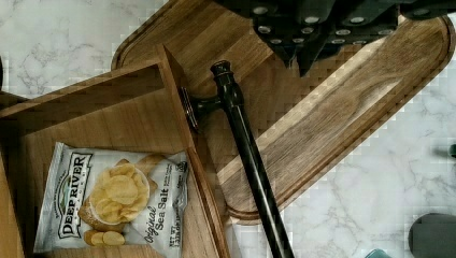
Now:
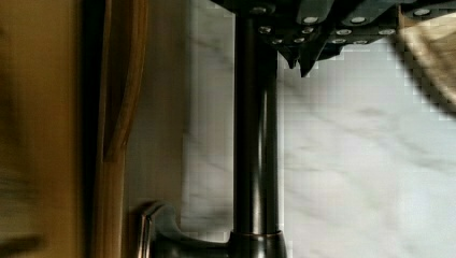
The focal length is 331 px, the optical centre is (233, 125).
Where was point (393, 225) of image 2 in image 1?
out of view
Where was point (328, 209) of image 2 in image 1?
out of view
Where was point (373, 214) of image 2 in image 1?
out of view
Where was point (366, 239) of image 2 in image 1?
out of view
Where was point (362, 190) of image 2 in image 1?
out of view
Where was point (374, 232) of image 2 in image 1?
out of view
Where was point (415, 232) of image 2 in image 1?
out of view
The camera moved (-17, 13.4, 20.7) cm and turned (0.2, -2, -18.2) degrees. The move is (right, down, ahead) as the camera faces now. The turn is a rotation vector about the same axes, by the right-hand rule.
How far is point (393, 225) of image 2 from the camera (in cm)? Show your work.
Match in image 1: out of view, so can't triangulate
Estimated depth ≈ 22.5 cm
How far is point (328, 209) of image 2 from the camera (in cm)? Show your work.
Match in image 1: out of view, so can't triangulate
Estimated depth ≈ 22.9 cm
